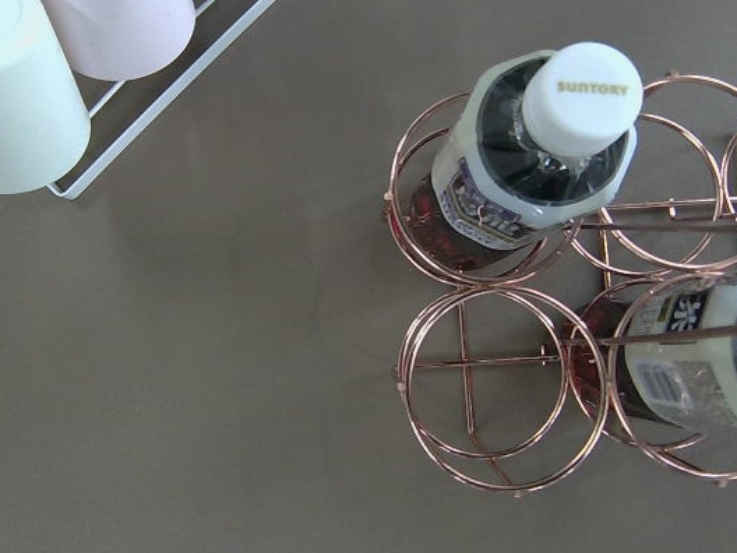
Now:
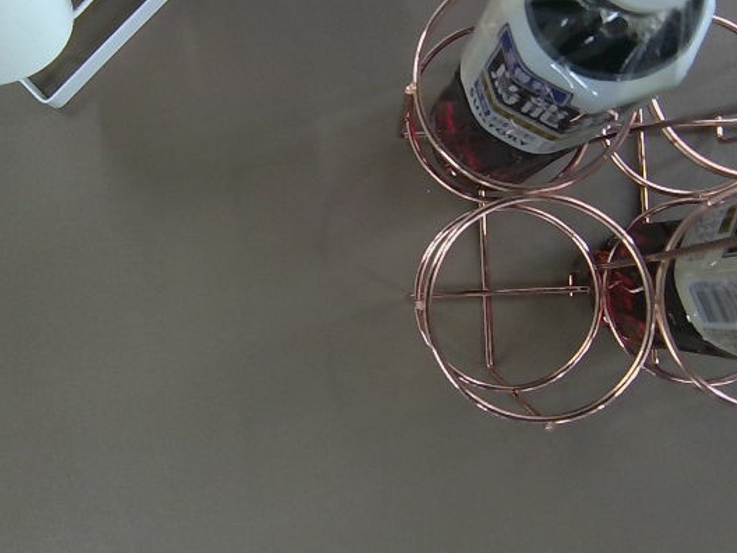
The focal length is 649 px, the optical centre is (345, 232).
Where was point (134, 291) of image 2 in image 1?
[141, 367]
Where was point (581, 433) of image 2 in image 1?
[557, 493]
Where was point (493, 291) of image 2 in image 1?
[472, 361]
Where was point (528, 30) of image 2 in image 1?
[481, 164]
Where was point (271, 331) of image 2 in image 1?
[268, 403]
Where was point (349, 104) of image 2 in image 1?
[337, 192]
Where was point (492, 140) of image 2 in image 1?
[461, 236]
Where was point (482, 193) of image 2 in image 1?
[459, 272]
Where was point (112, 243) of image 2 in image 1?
[121, 323]
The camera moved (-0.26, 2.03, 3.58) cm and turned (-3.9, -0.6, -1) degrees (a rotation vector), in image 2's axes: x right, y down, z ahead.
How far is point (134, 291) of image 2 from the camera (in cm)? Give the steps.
In image 1: (141, 367)
Lens distortion: small
Without the rotation = (141, 367) rotated by (3.9, 0.6, 1) degrees = (149, 318)
Disparity in y = 318 - 291 = 27 px
Pixels from centre = 318 - 232 = 86 px
Depth = (focal length × move down - pixels from centre × move ahead) / disparity = (649 × 2.03 - 86 × 3.58) / 27 = (1317.47 - 307.88) / 27 = 1009.59 / 27 = 37.4 cm
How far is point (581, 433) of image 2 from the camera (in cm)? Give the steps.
In image 1: (557, 493)
Lens distortion: small
Without the rotation = (557, 493) rotated by (3.9, 0.6, 1) degrees = (555, 447)
Disparity in x = 555 - 581 = -26 px
Pixels from centre = 555 - 345 = 210 px
Depth = (focal length × move right - pixels from centre × move ahead) / disparity = (649 × (-0.26) - 210 × 3.58) / (-26) = (-168.74 - 751.8) / (-26) = -920.54 / (-26) = 35.4 cm
